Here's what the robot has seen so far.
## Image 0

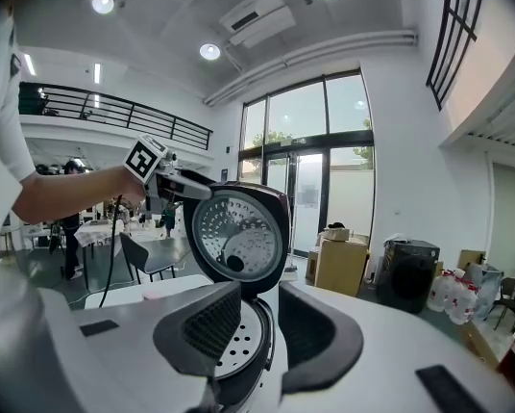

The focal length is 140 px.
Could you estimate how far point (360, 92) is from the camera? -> Roughly 2.29 meters.
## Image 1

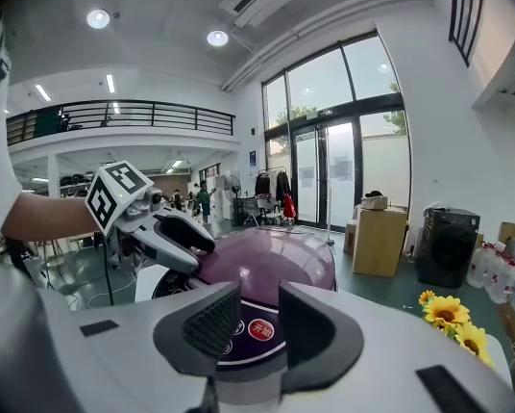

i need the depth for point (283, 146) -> It's 3.77 meters away.
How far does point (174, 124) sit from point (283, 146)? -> ~3.15 meters
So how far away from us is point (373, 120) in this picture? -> 2.08 meters.
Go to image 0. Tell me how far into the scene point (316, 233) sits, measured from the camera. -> 2.93 meters or so.
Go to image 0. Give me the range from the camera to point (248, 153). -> Its depth is about 4.07 meters.
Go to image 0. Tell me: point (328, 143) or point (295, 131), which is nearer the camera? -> Point (328, 143) is the nearer one.
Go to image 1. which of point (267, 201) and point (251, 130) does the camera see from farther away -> That would be point (251, 130).
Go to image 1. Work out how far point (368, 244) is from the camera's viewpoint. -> The camera is 1.41 meters from point (368, 244).
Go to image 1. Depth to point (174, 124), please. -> The depth is 3.56 meters.
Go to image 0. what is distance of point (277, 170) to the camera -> The camera is 3.55 meters from point (277, 170).
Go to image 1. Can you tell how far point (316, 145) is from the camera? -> 3.06 meters.
